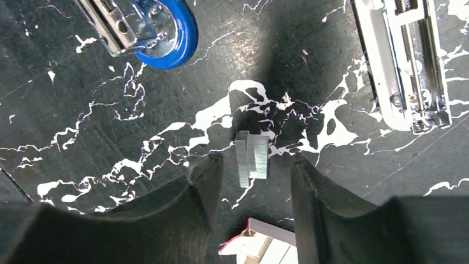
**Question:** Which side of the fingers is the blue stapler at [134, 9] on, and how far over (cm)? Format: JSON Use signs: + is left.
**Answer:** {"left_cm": 5.0}

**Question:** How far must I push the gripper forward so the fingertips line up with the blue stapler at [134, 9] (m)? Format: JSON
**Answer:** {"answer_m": 0.033}

